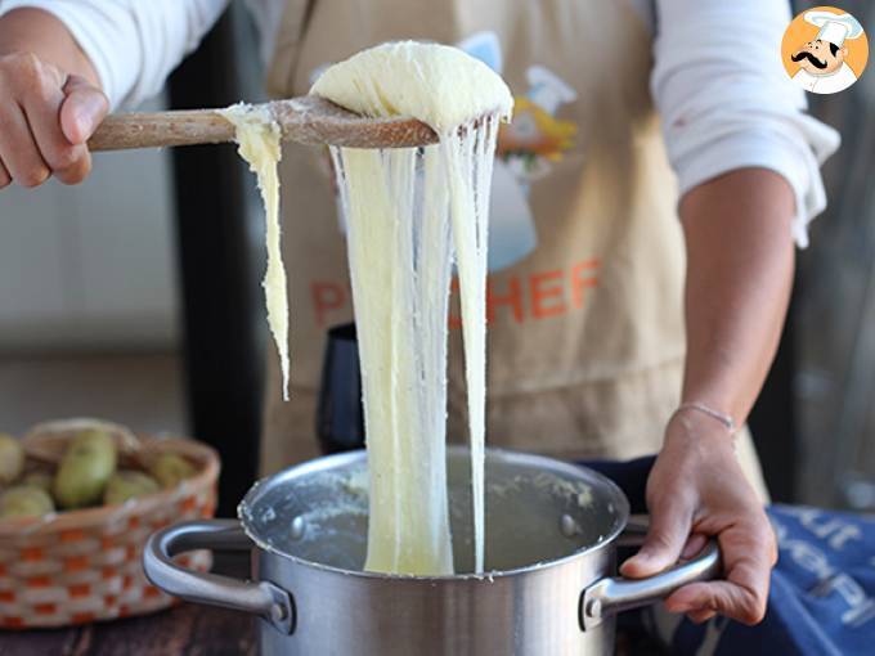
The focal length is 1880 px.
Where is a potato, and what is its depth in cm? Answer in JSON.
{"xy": [85, 470], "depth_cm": 150.0}
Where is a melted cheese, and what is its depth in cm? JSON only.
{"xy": [416, 284], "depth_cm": 133.1}
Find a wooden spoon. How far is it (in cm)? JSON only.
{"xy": [285, 113], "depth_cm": 122.8}
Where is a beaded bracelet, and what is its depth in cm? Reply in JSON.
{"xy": [708, 413], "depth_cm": 136.5}
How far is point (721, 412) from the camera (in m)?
1.37
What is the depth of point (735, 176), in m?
1.47
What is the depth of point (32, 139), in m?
1.25
